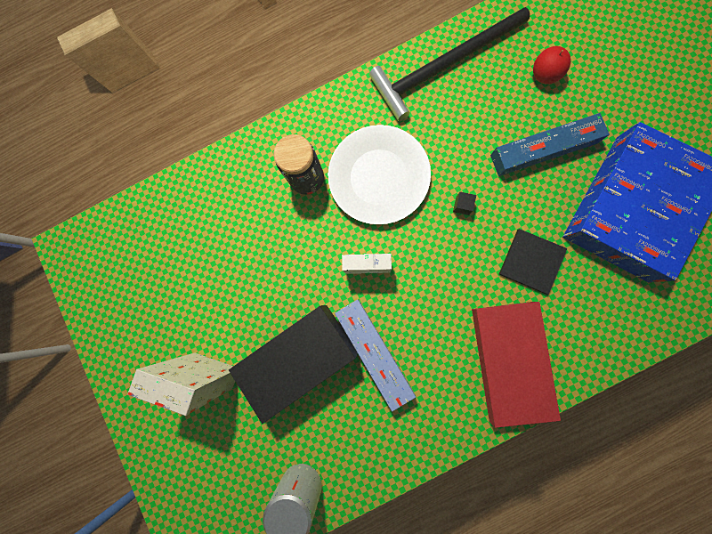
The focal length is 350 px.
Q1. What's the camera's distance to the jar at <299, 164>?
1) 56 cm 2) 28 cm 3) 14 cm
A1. 1

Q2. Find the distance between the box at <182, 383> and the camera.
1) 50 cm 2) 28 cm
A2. 1

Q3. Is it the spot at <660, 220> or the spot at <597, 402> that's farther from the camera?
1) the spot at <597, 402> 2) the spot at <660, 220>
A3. 1

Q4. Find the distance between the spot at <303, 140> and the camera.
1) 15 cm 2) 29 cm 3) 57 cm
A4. 3

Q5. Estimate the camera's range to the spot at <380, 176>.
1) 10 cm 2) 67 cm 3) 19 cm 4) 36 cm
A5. 2

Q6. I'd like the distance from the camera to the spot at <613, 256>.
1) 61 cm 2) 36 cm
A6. 1

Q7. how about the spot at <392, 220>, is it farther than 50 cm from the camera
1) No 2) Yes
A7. 2

